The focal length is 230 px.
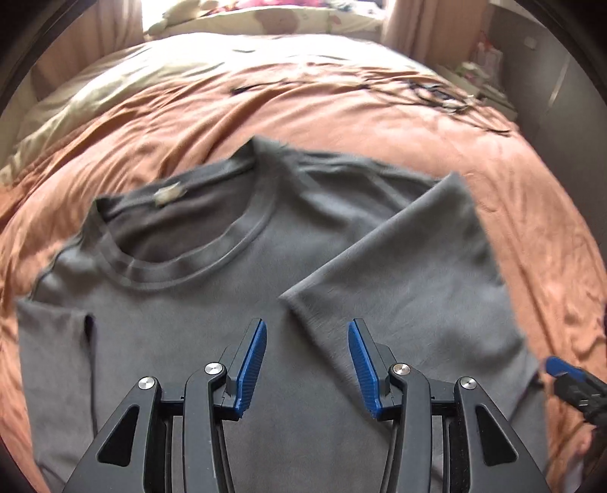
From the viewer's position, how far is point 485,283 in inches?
5.66

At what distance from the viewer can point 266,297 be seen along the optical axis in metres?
0.141

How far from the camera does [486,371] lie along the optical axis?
0.377ft

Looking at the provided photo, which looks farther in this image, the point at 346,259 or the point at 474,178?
the point at 474,178

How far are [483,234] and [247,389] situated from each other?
20.8 cm

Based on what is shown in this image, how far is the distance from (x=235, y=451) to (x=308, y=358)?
2.88 inches

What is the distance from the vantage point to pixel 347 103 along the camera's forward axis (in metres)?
0.247

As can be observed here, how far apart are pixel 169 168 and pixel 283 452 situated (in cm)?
23.8

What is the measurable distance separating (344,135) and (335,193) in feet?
0.288

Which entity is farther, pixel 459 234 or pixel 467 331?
pixel 459 234

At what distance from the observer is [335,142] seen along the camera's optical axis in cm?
20.5

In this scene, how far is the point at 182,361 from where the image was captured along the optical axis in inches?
4.74

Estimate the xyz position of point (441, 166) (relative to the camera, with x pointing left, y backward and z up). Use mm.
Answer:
(-142, -198, 98)

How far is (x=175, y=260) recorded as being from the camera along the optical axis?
0.145m

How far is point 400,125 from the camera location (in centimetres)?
23.0

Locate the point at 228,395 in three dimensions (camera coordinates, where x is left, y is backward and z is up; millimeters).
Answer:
(25, -66, -45)

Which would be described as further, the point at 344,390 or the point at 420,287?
the point at 420,287

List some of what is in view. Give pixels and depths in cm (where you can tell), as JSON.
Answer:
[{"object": "cream quilt", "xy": [95, 95]}, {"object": "dark grey T-shirt", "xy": [190, 322], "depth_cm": 13.1}, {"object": "rust-orange bedspread", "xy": [342, 114], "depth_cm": 23.1}]
